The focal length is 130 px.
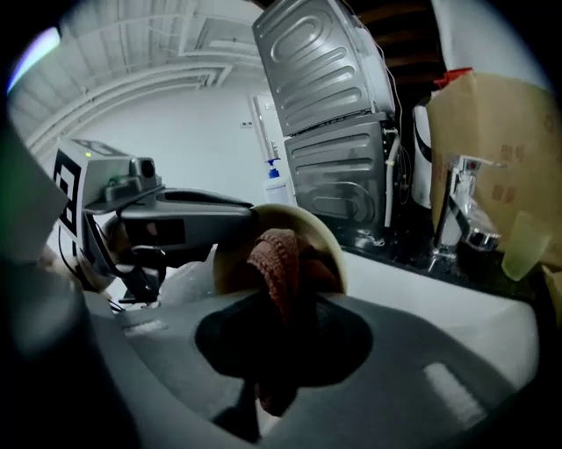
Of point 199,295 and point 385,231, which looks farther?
point 385,231

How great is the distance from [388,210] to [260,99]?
2.62 metres

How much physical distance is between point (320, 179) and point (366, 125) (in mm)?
326

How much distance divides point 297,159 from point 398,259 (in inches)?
25.96

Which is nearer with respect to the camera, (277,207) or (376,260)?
(277,207)

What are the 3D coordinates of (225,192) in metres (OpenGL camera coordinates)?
(-0.893, 0.438, -1.906)

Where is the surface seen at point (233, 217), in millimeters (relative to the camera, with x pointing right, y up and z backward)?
(-38, 2, -97)

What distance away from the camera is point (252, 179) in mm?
2147

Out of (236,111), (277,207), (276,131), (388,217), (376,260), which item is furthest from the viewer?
(276,131)

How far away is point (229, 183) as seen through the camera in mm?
1921

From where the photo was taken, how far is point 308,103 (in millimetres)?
474

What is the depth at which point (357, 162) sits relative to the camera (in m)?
0.47

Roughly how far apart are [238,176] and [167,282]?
1.96m

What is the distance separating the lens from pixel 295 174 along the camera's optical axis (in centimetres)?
75.7

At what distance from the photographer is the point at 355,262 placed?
0.759 feet

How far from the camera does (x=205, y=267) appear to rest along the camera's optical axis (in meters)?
0.31

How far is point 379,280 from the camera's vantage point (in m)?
0.18

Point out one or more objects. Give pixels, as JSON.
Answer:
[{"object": "bowl", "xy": [312, 237]}, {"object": "reddish-brown knitted cloth", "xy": [275, 259]}]
